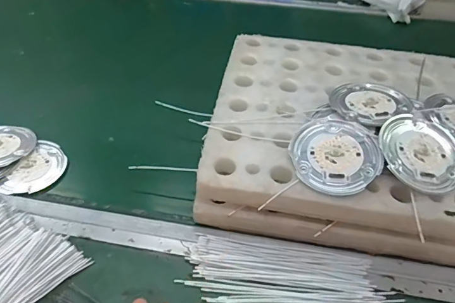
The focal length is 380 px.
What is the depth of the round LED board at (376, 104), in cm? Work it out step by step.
Endpoints: (331, 91), (410, 111)
True size ≈ 11.2 cm
Apparent size = √((410 − 331)² + (111 − 91)²) = 81 px
Depth = focal length × true size / apparent size = 380 × 11.2 / 81 = 52.5 cm
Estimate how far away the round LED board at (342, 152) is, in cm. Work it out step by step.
Endpoints: (289, 156), (383, 156)
True size ≈ 11.3 cm
Apparent size = 383 − 289 = 94 px
Depth = focal length × true size / apparent size = 380 × 11.3 / 94 = 45.7 cm
